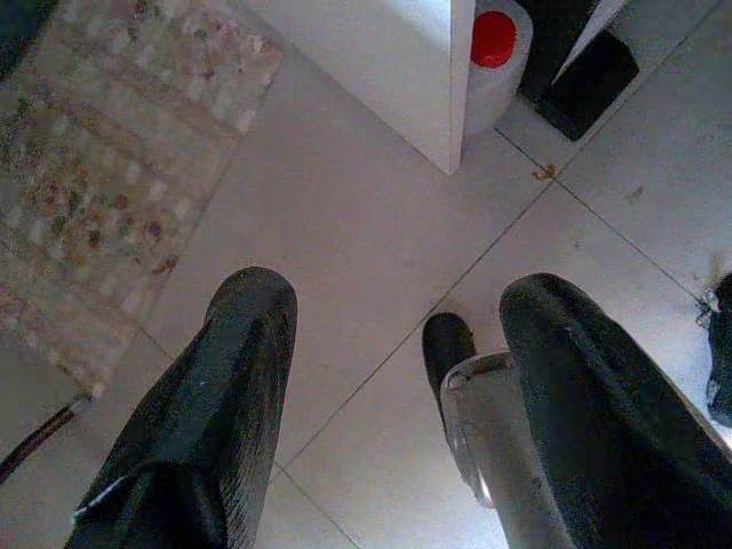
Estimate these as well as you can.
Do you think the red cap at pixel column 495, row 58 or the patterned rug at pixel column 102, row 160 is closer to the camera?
The red cap.
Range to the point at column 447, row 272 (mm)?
Approximately 649 mm.
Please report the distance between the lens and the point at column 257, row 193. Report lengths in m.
Approximately 0.700 m.
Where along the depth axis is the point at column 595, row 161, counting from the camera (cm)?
Approximately 62.0 cm.
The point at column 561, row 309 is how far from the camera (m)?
Approximately 0.084 m.
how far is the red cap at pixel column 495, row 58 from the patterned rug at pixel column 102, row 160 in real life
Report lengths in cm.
Approximately 63.8 cm.
